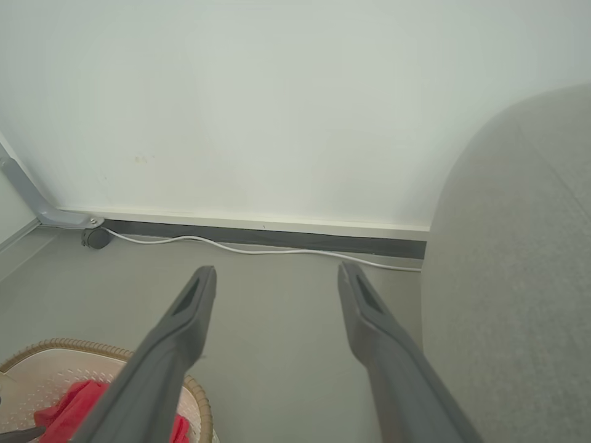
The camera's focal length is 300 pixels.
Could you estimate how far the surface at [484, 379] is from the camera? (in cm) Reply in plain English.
Maybe 17.2cm.
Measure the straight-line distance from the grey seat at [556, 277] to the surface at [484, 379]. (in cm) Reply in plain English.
About 7.0cm, straight-line.
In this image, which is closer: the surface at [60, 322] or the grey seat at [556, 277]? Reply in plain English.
The grey seat at [556, 277] is the nearer one.
